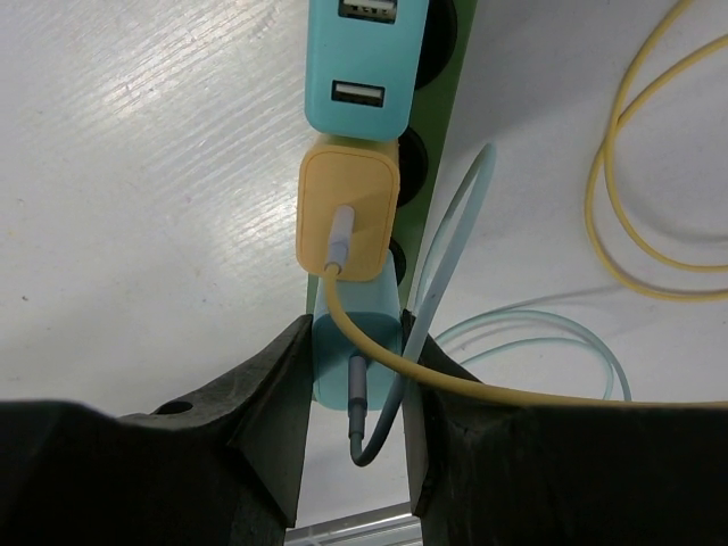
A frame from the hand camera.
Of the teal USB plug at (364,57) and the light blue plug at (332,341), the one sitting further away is the light blue plug.
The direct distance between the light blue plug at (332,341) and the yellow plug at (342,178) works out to 1.8 in.
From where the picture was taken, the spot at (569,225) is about 8.1 in away.
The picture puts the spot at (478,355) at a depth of 10.0 in.
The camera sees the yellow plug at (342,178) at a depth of 4.6 in.
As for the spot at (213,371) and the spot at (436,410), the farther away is the spot at (213,371).
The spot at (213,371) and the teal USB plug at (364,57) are 8.8 in apart.
